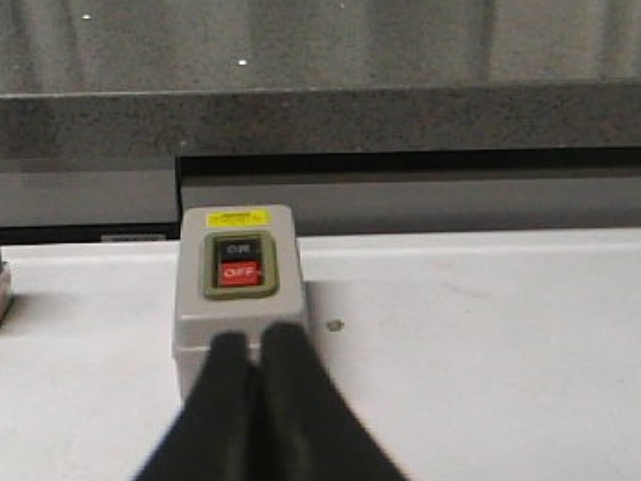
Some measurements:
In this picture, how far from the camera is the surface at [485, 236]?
54.3 centimeters.
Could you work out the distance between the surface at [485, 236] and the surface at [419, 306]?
8.7 centimeters.
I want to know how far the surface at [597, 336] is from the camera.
46.1 centimeters.
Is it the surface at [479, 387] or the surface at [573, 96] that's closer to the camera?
The surface at [479, 387].
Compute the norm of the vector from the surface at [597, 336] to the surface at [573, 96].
13.0 centimeters.
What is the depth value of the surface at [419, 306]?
47.9 centimeters.
